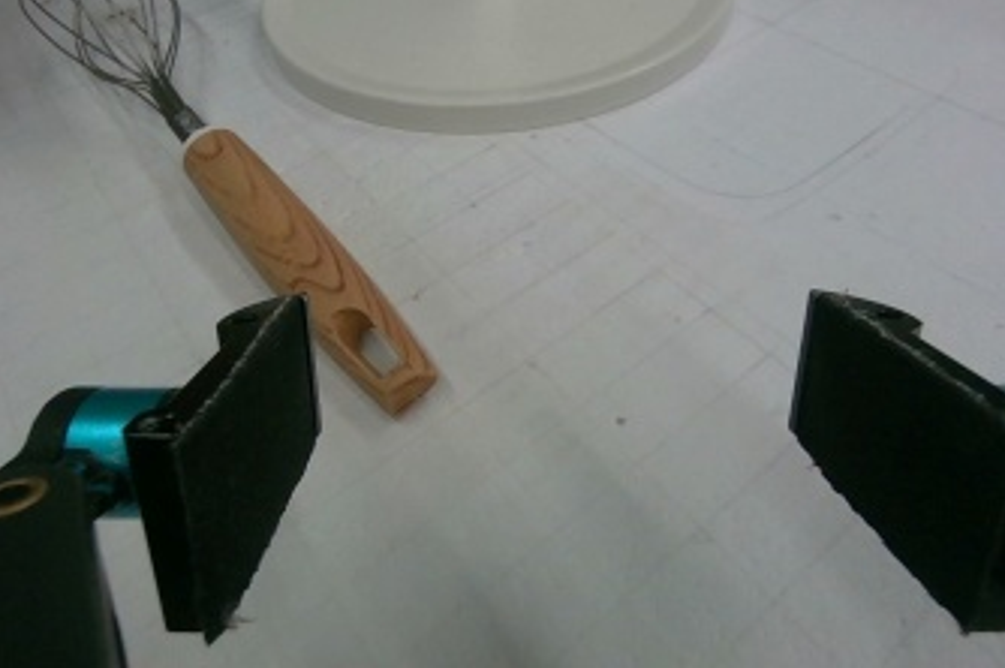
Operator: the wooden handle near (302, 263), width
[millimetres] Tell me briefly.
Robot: The true width of the wooden handle near (302, 263) is 20 millimetres.
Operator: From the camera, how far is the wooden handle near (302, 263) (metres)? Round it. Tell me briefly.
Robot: Seen from the camera, the wooden handle near (302, 263) lies at a depth of 0.18 metres.
